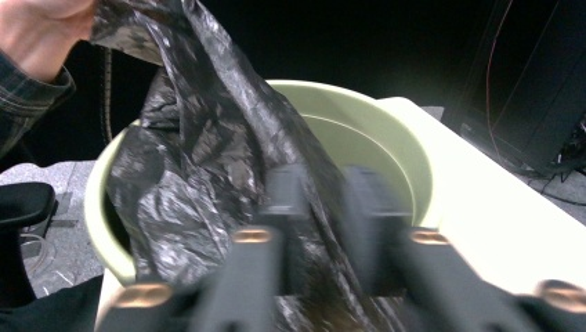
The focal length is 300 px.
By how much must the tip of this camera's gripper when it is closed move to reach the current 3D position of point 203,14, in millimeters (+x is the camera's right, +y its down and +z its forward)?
(-64, -104, 74)

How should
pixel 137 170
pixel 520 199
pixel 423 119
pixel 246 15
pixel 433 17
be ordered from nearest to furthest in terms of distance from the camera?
pixel 137 170 < pixel 520 199 < pixel 423 119 < pixel 246 15 < pixel 433 17

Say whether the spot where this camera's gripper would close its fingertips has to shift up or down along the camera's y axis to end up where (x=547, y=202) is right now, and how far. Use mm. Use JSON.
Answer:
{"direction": "down", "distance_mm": 44}

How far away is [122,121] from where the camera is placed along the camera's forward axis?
119.7 cm

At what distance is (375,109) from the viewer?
245mm

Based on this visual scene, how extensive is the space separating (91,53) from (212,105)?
1112 millimetres

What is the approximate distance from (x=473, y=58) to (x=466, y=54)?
0.045 meters

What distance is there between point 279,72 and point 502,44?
104.0cm

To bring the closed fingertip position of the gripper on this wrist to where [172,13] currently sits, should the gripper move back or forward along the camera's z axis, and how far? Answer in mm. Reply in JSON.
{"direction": "forward", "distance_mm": 71}

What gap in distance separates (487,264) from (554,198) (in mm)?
1450

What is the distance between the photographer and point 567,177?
1.510 meters

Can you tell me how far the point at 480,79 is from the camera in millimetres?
1455

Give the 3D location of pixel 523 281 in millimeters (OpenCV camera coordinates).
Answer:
(262, 130, 337)

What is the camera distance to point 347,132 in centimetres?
27.2

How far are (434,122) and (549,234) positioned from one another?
0.928 ft

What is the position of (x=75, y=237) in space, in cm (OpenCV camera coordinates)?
(-87.0, 28.2, 119.5)

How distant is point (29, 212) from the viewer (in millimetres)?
417

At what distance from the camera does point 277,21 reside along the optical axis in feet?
3.668

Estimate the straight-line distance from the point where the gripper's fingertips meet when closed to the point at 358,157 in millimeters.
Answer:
166

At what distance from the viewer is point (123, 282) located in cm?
10.9

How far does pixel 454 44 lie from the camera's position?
4.623 feet

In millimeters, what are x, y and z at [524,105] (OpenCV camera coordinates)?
(1094, -288, 1398)

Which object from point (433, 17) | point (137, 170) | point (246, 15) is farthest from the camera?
point (433, 17)

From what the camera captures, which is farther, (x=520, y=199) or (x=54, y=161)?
(x=54, y=161)

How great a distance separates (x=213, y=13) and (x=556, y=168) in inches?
67.08

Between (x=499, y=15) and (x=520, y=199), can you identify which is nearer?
(x=520, y=199)

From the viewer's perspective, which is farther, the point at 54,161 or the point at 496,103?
the point at 496,103
